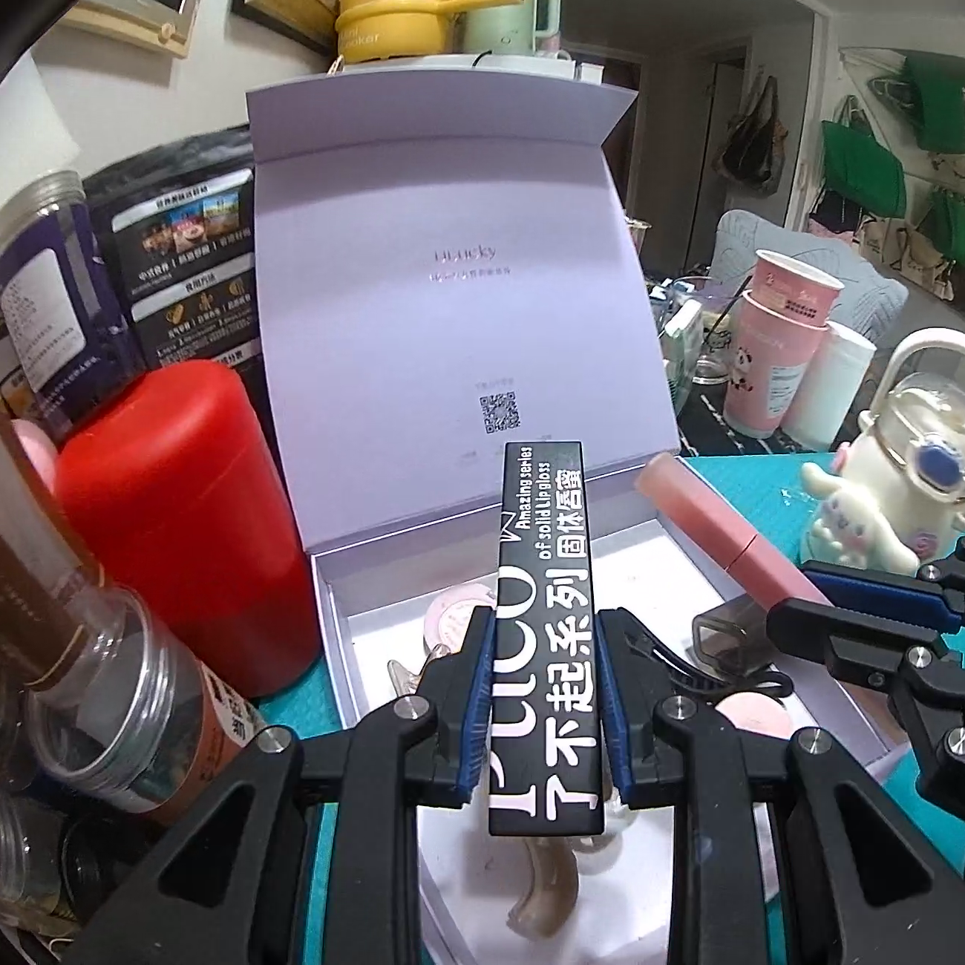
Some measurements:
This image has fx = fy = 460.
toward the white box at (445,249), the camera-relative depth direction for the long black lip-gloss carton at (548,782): farther
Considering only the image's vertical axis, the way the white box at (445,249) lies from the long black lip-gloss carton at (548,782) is up.
